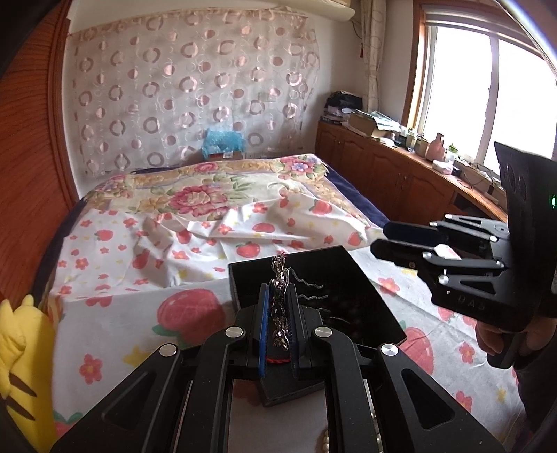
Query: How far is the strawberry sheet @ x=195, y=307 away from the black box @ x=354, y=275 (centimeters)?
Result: 17.3
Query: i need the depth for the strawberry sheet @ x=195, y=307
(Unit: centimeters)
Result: 21.4
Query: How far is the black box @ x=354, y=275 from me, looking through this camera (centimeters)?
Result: 20.8
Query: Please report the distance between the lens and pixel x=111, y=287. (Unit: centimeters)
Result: 39.6
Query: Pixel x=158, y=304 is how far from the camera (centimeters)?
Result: 20.8
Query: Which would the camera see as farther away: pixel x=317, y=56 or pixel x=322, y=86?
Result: pixel x=322, y=86
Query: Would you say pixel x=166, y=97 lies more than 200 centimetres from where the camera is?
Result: Nope
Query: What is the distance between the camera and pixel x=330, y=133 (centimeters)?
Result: 186.1
